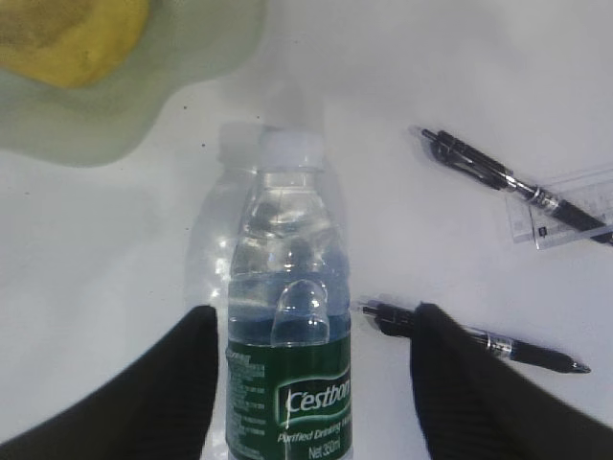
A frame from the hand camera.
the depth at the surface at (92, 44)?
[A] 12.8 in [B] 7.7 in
[B]

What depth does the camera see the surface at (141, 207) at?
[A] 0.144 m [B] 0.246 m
[B]

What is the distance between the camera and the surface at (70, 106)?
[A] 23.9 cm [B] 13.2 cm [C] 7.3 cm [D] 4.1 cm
[A]

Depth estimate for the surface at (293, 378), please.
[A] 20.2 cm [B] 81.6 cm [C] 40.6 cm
[A]

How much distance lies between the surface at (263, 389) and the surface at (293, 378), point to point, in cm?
1.4 cm.

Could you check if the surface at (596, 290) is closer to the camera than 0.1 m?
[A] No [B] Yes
[A]

